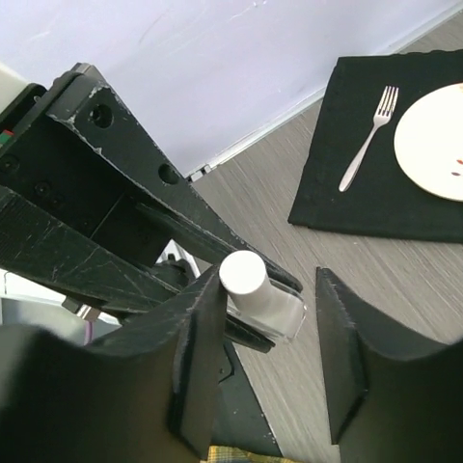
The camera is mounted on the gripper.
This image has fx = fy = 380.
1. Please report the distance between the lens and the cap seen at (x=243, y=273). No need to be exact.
5in or so.
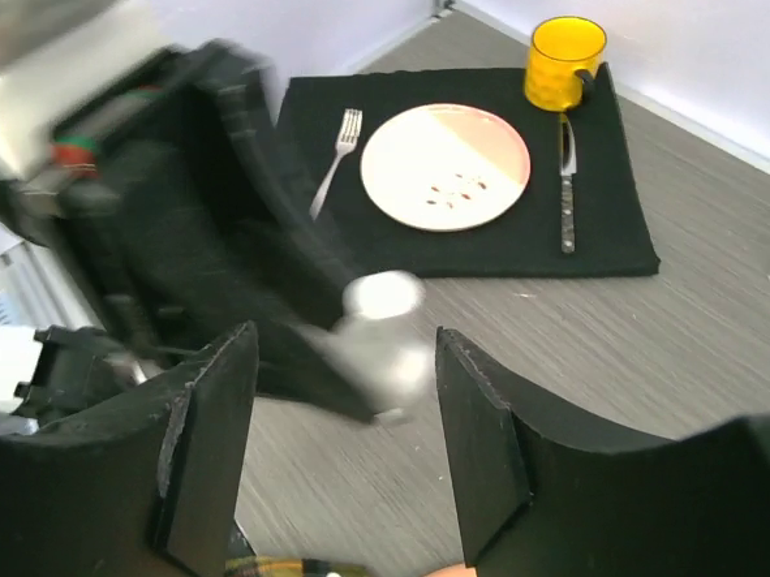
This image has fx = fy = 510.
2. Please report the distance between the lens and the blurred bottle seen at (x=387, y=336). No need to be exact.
6in or so.
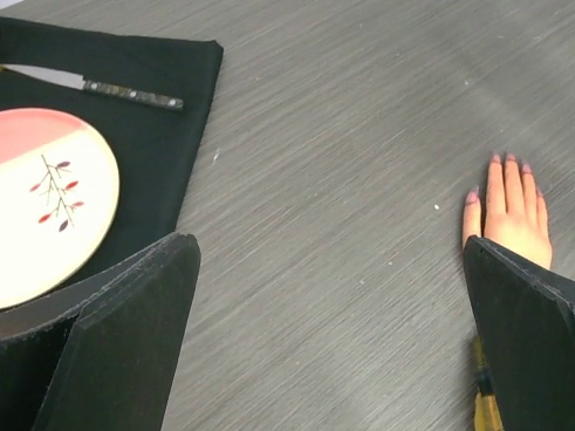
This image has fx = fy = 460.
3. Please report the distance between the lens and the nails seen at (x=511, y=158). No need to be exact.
20in or so.
